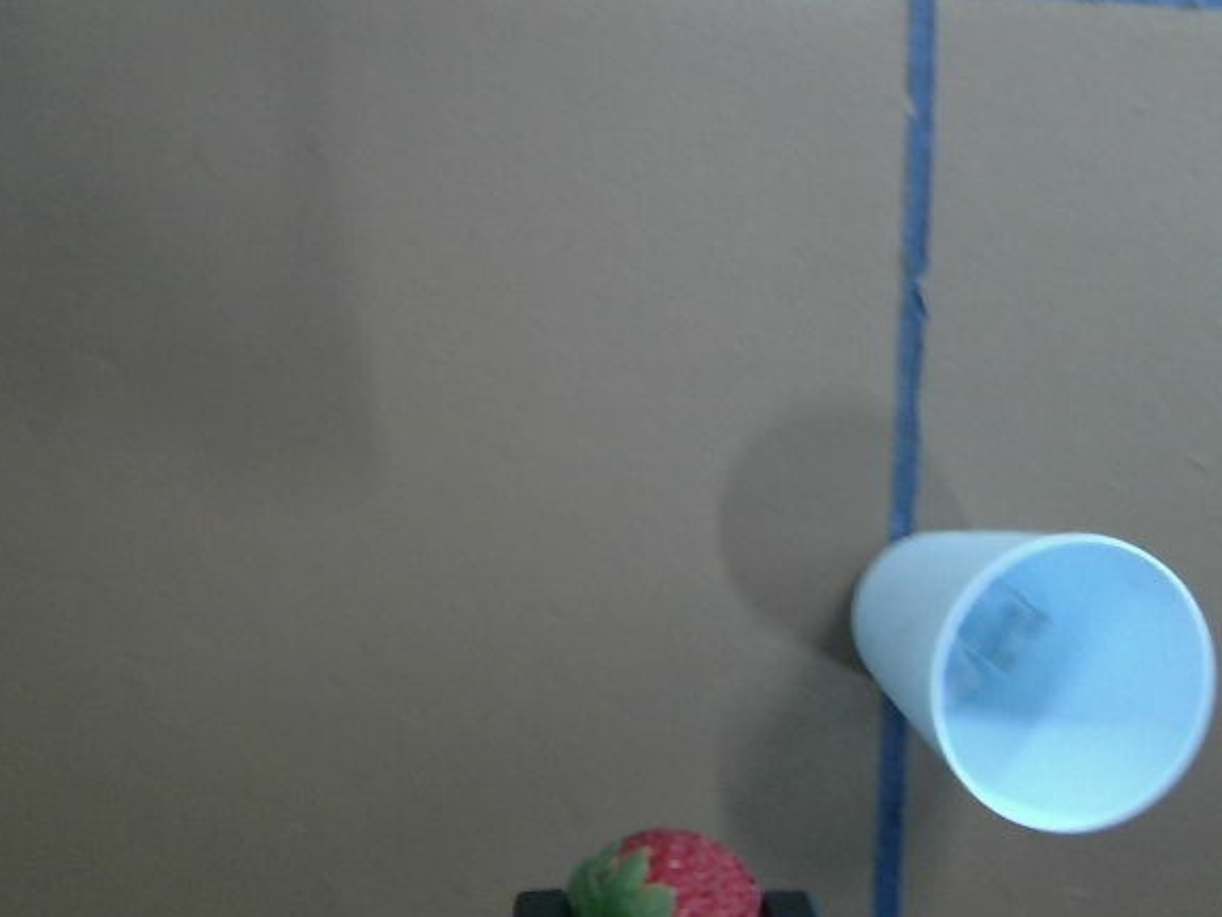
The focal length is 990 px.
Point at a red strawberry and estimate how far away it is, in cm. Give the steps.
Pixel: (663, 875)
Edges: (572, 876), (750, 876)
Size in the image = 750 - 572 = 178 px
Physical size ≈ 2.7 cm
Depth = focal length · physical size / size in the image = 990 · 2.7 / 178 = 15.0 cm
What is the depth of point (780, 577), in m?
0.329
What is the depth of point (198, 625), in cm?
31.0
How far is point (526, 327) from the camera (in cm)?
31.8
